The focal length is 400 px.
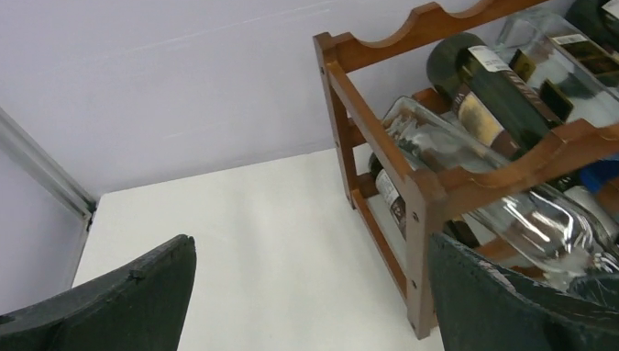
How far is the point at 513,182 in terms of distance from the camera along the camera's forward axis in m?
0.275

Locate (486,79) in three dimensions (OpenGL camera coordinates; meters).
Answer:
(0.187, 0.101, -0.418)

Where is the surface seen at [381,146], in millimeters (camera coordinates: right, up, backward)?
(57, 22, -313)

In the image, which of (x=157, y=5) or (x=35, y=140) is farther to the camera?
(x=35, y=140)

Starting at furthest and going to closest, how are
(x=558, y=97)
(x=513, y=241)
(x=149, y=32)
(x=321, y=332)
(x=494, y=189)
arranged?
(x=149, y=32)
(x=321, y=332)
(x=558, y=97)
(x=513, y=241)
(x=494, y=189)

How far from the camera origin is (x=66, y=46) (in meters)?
0.516

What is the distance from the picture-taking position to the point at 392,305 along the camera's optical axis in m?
0.476

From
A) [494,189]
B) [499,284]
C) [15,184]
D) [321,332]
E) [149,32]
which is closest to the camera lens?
[499,284]

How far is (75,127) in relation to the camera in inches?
23.96

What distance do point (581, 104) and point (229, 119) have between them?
0.463 metres

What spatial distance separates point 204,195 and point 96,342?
1.950 feet

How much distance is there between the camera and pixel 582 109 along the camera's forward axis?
0.401 meters

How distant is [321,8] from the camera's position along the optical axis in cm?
51.7

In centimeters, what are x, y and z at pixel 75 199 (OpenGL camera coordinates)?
(-40.9, -4.3, -69.4)

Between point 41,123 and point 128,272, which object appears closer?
point 128,272

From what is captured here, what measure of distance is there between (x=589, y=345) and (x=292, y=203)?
1.826ft

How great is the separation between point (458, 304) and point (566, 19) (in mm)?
530

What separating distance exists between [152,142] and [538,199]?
0.552 m

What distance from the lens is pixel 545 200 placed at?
329 mm

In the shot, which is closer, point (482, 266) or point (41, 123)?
point (482, 266)

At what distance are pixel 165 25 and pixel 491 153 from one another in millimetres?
417

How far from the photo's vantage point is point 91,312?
0.260 ft

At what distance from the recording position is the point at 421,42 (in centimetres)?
42.2
